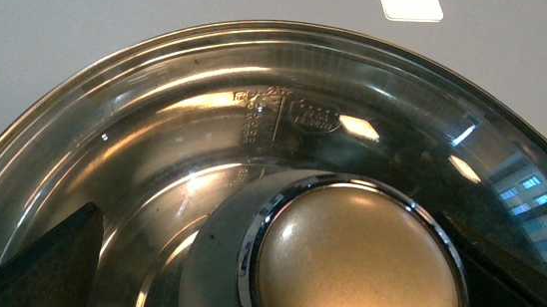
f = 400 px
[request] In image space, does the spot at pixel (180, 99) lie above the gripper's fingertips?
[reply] yes
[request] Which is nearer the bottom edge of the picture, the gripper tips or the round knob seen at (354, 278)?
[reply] the round knob seen at (354, 278)
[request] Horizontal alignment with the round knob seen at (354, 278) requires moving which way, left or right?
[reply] right
